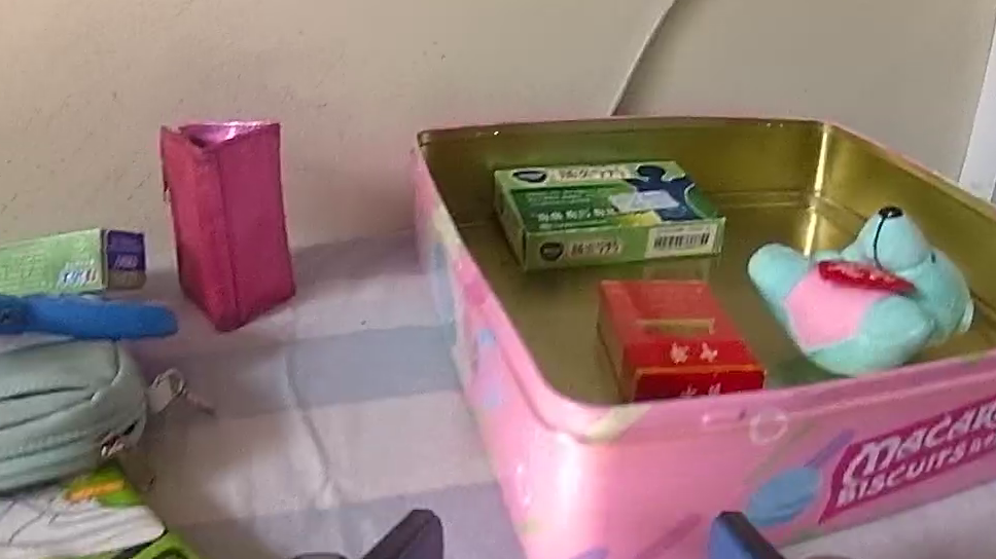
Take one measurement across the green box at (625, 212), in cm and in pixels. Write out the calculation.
Physical span ≈ 12.7 cm
Opposite edges: (500, 220), (714, 208)
Span in the image = √((714 - 500)² + (220 - 208)²) = 214 px
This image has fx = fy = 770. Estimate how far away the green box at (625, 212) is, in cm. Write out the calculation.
Distance from the camera = focal length × physical span / span in the image = 770 × 12.7 / 214 = 45.7 cm
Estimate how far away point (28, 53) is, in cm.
32.7
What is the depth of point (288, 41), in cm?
38.8
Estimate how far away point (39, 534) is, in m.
0.199
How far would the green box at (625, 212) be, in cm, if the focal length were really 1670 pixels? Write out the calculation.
Distance from the camera = focal length × physical span / span in the image = 1670 × 12.7 / 214 = 99.1 cm
